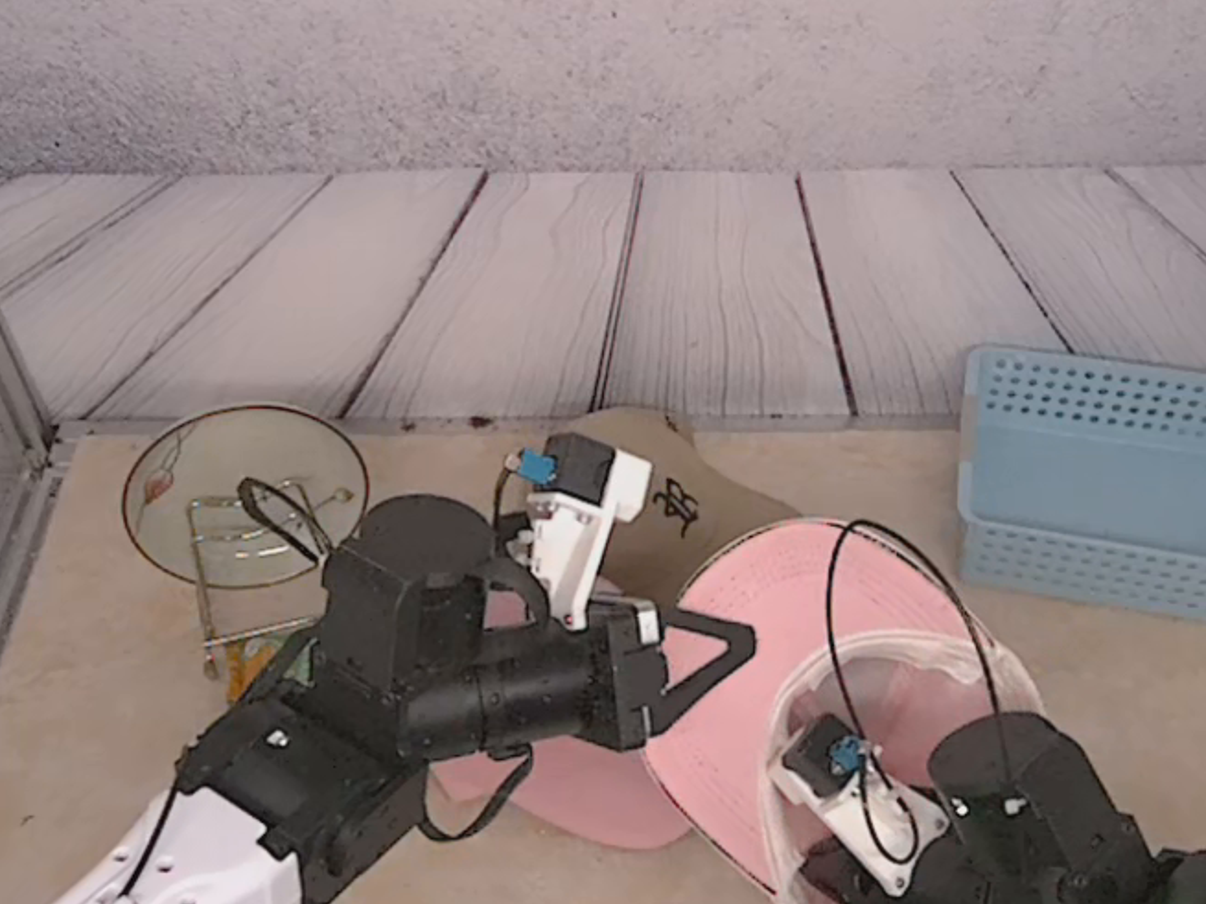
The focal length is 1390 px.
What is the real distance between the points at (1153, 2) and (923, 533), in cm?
43.0
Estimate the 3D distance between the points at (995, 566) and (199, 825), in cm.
72.7
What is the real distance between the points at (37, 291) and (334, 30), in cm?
36.2
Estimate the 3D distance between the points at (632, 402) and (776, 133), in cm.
29.7
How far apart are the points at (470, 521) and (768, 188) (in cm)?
58.7
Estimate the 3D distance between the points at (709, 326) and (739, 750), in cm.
55.6
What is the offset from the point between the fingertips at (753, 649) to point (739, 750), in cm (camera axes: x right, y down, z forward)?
-0.7, 5.1, 0.1
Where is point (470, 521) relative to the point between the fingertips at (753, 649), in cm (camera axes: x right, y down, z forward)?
-13.2, -6.4, -11.3
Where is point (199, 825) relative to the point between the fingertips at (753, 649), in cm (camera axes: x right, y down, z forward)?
-22.9, 5.2, -17.3
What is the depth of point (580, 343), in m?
1.21
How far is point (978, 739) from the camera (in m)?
0.64
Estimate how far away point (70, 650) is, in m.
1.09
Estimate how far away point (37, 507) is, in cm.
121.0
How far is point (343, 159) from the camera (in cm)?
106.7
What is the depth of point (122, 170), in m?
1.07
